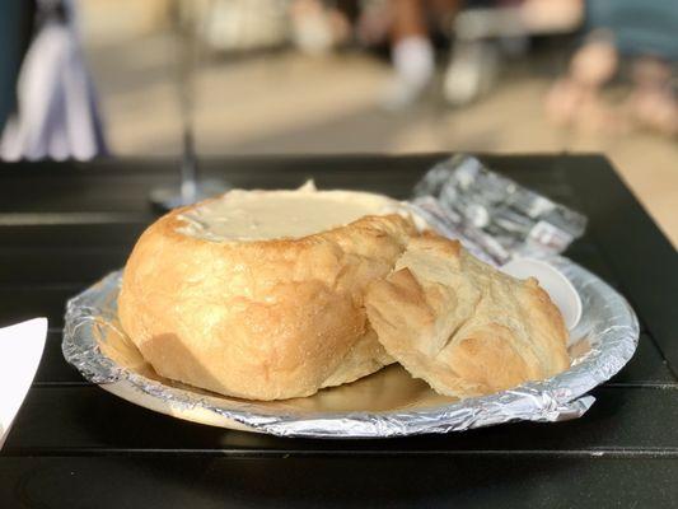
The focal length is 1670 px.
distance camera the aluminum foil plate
73.1 cm.
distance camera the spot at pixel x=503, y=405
67.7 cm.
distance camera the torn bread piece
70.9 cm.
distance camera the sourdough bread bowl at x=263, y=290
71.4 cm.
